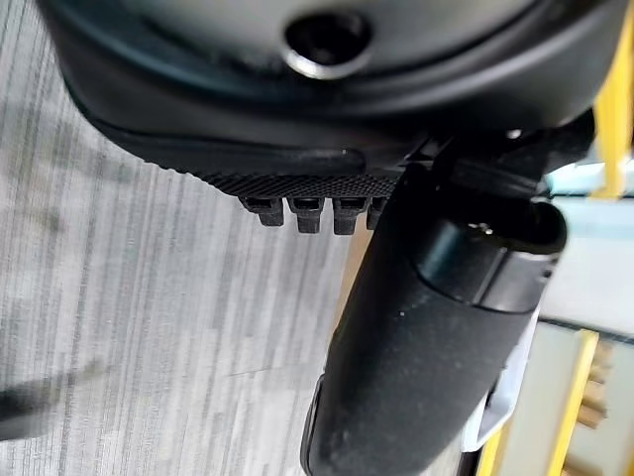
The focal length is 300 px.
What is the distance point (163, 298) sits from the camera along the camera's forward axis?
608mm

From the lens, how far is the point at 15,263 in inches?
17.27

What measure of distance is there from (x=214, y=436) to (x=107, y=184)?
0.659m

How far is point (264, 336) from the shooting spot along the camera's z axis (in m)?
0.824

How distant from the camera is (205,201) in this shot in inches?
24.42

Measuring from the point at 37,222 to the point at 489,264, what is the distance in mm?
613

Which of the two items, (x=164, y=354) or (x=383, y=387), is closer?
(x=383, y=387)

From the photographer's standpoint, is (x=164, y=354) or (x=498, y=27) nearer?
(x=498, y=27)

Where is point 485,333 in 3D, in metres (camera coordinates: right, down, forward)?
(0.034, 0.018, 0.066)

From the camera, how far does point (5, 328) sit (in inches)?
17.53

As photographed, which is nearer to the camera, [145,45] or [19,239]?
[145,45]

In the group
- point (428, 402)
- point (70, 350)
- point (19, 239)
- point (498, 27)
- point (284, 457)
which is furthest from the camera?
point (284, 457)

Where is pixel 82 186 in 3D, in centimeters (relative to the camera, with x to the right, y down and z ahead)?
(-39.6, -10.2, 47.5)

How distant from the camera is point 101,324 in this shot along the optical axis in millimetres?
539

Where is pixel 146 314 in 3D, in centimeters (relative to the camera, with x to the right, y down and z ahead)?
(-36.5, 12.4, 59.0)

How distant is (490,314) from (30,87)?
0.615 meters

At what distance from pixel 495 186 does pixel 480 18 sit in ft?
0.105

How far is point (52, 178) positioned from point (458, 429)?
0.603 meters

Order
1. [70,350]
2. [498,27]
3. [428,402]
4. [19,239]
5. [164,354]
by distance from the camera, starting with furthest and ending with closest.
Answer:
[164,354], [70,350], [19,239], [428,402], [498,27]

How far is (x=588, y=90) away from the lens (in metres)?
0.049

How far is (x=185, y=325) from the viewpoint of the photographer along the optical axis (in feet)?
2.147

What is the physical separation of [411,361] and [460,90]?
0.056 metres

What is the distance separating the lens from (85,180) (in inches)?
18.75
